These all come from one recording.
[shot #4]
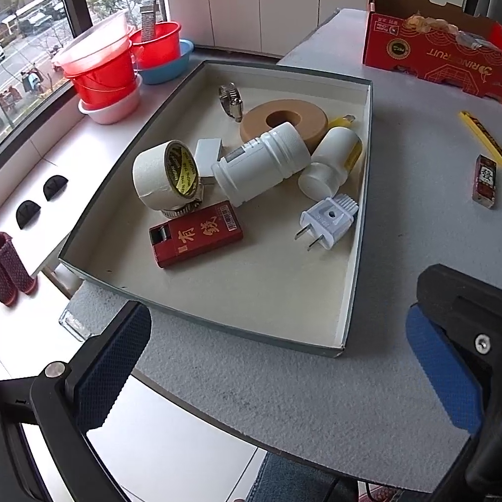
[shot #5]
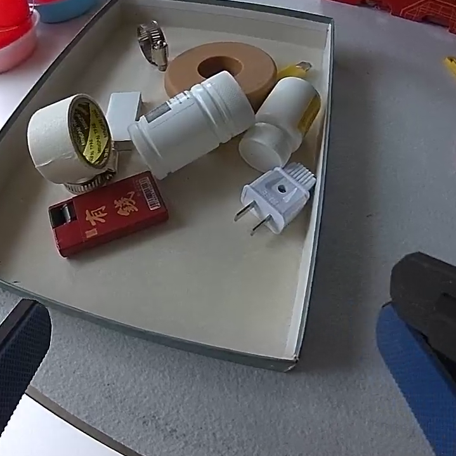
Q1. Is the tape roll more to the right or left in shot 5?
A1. left

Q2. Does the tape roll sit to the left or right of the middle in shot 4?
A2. left

